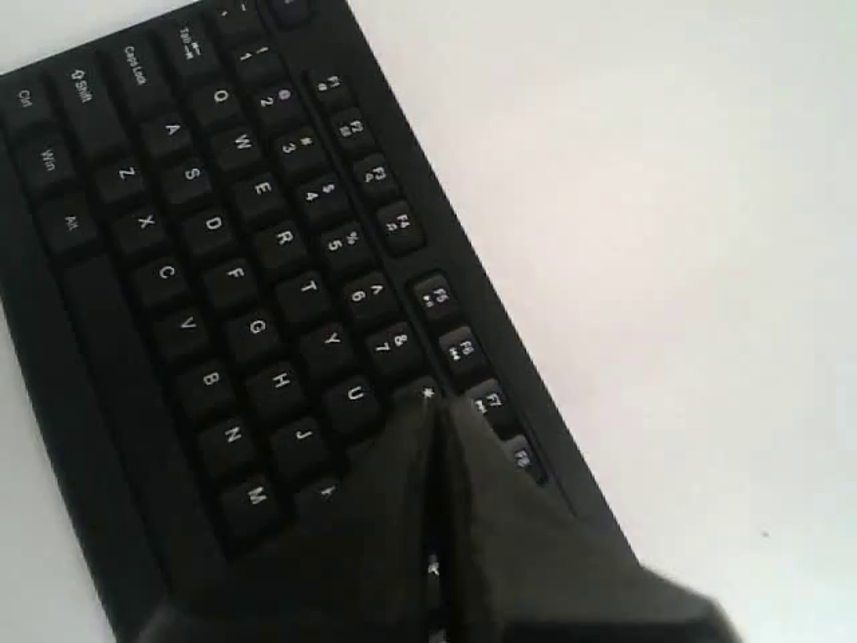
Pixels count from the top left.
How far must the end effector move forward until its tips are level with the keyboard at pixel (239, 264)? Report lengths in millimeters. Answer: ~99 mm.
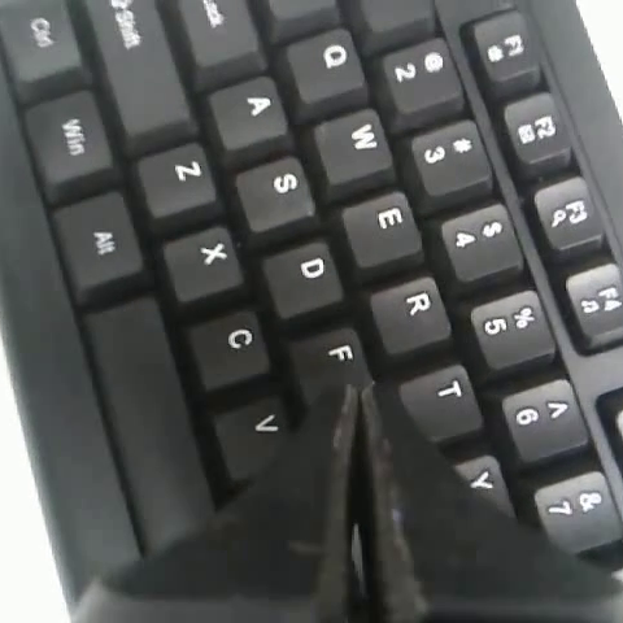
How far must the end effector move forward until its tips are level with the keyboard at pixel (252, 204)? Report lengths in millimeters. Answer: ~31 mm.
